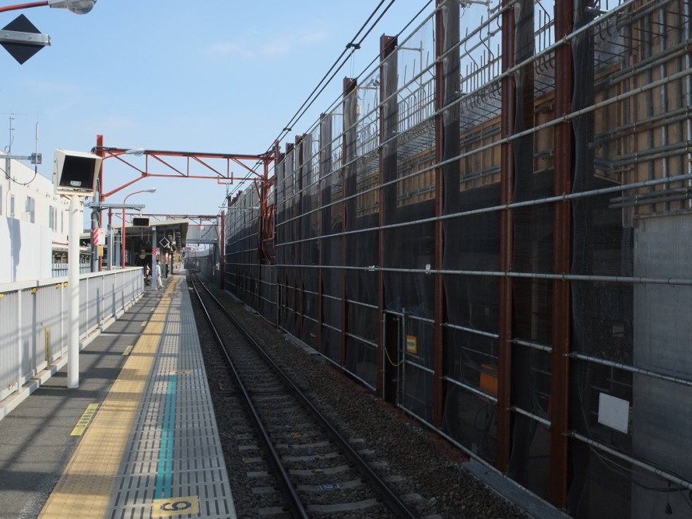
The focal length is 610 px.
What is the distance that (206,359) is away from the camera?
46.0ft

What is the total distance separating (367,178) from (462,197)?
3951 millimetres

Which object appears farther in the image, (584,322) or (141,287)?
(141,287)

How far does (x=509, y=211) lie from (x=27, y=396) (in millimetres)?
7106

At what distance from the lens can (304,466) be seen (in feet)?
22.7

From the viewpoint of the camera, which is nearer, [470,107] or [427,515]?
[427,515]

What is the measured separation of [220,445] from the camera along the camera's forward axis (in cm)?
709

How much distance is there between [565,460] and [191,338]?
12.9m

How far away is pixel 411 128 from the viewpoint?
8754 mm

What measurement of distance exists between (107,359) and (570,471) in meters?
9.96

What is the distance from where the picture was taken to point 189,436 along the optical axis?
746 cm

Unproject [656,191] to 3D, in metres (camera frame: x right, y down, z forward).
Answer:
(2.18, -0.48, 4.31)

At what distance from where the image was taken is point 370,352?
10564 mm

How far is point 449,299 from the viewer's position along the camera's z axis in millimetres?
7408

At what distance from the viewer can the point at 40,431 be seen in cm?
715

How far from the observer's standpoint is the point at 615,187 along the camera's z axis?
4583 millimetres

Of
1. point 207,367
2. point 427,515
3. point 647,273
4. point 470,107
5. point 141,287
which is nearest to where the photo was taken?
point 647,273

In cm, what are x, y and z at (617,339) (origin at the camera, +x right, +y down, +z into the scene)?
(205, 61, 464)

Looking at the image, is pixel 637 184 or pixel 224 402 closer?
pixel 637 184

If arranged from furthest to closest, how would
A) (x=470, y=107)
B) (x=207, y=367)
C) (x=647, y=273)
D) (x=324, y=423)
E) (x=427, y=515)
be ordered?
(x=207, y=367)
(x=324, y=423)
(x=470, y=107)
(x=427, y=515)
(x=647, y=273)

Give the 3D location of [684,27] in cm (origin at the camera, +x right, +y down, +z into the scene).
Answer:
(231, -158, 419)

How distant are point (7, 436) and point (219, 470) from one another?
2.57 m

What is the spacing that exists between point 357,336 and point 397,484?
5101mm
